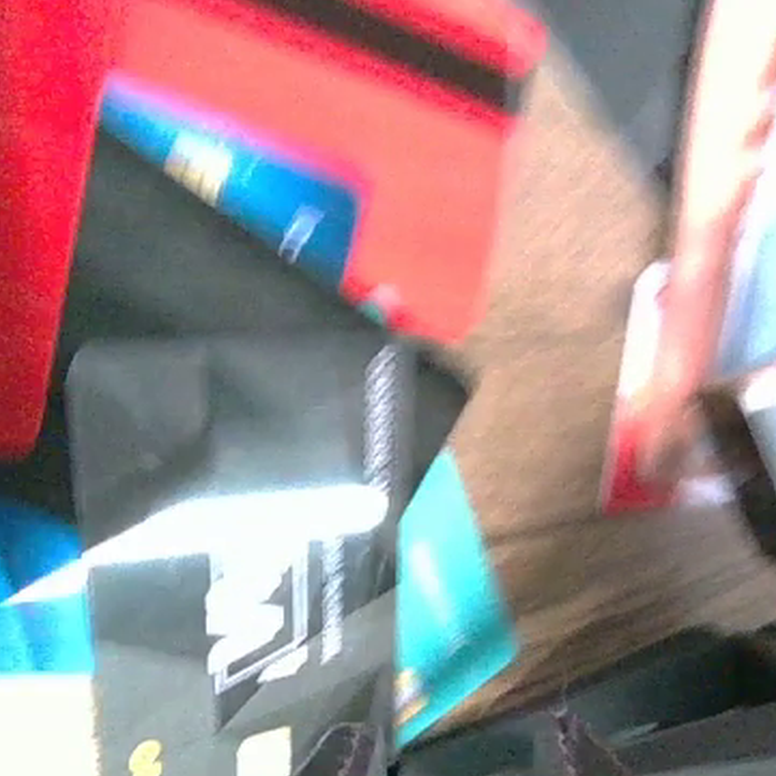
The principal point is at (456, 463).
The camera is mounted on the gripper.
Operator: What would the camera-frame (x forward, y left, z up) coordinates of the teal card be, in centimetres, if you shifted the origin to the gripper's fingertips?
Robot: (6.7, 0.2, 1.1)
